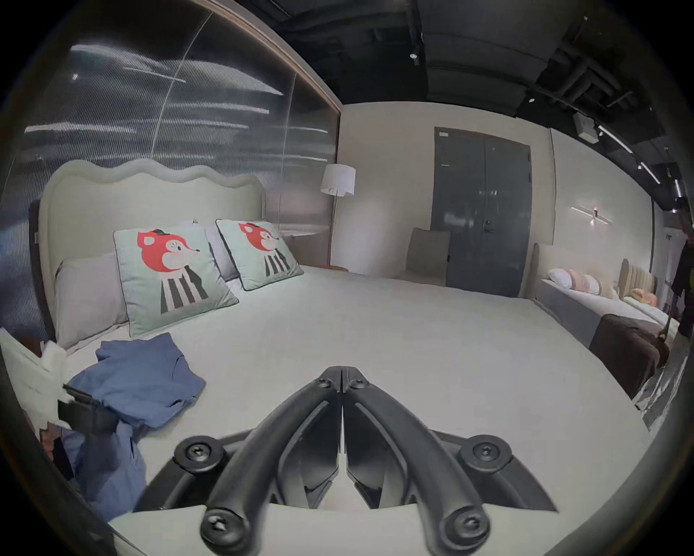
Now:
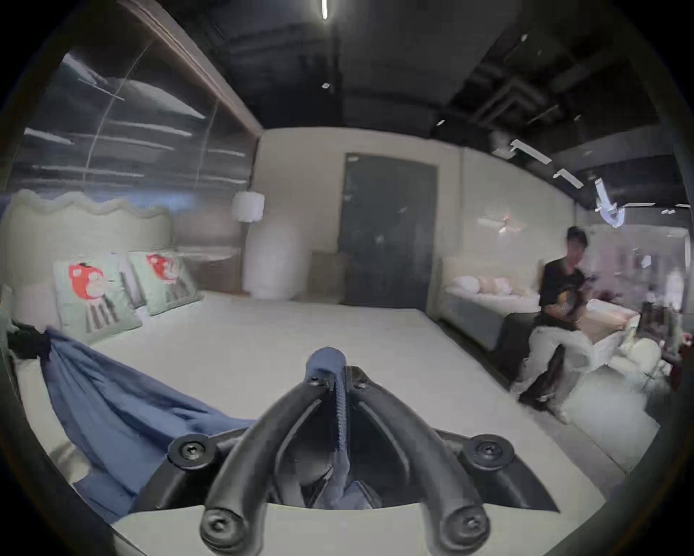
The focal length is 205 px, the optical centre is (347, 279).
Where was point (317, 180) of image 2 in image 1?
[407, 156]
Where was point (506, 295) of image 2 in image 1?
[596, 294]
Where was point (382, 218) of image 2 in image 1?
[477, 199]
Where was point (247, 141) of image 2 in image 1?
[328, 117]
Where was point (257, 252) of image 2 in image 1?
[346, 230]
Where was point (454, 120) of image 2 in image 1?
[539, 99]
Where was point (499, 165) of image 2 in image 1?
[586, 150]
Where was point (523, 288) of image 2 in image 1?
[610, 289]
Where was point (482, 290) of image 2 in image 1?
[574, 286]
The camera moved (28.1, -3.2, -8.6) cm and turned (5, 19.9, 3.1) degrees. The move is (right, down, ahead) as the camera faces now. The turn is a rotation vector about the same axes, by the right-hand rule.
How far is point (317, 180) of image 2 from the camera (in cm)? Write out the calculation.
Match in image 1: (407, 156)
Lens distortion: too large to triangulate
Depth ≈ 269.8 cm
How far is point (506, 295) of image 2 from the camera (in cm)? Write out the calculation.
Match in image 1: (596, 294)
Lens distortion: too large to triangulate
Depth ≈ 228.6 cm
